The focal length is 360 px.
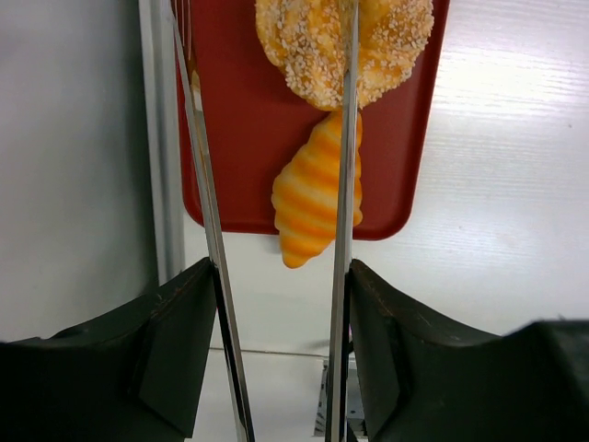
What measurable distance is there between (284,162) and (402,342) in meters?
0.283

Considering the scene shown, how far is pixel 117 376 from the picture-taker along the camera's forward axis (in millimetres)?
68

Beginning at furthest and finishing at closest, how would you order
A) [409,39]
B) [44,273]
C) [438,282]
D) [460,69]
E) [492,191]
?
[438,282]
[492,191]
[460,69]
[44,273]
[409,39]

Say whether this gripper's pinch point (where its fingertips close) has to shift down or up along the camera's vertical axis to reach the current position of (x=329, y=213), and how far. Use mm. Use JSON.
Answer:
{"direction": "up", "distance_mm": 25}

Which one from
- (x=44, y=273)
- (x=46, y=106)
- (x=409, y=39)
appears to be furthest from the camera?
(x=44, y=273)

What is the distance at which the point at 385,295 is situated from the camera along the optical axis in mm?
102

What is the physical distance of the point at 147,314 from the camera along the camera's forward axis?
8.8cm

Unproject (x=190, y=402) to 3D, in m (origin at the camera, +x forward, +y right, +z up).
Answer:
(0.113, -0.034, -0.057)

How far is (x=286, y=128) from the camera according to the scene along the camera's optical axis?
1.083ft

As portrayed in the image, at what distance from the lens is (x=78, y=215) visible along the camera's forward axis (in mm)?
324

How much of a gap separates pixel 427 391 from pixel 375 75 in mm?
224

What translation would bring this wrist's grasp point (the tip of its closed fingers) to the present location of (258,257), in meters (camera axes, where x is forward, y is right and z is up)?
(0.233, -0.035, -0.019)

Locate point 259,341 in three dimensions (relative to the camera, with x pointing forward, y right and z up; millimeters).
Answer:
(423, -45, -140)

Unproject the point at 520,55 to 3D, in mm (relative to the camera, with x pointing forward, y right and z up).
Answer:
(308, 192, 143)

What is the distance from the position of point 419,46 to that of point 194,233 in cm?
26.4

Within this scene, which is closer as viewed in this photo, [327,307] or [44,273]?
[44,273]

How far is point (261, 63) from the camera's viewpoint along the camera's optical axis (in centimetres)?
31.1

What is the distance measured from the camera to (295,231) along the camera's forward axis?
316 mm

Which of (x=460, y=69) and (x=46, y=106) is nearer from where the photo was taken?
(x=46, y=106)

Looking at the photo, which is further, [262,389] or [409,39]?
[262,389]

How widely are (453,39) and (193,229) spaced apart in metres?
0.297

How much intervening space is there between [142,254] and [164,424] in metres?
0.411

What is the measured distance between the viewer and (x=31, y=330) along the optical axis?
28.1 centimetres

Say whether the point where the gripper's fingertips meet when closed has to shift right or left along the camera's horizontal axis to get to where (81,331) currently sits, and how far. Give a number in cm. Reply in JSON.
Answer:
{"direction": "left", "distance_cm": 4.0}

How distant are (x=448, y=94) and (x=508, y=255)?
0.182 m

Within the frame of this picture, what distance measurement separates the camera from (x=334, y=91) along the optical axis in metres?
0.244

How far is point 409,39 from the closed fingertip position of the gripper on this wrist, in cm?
18.2
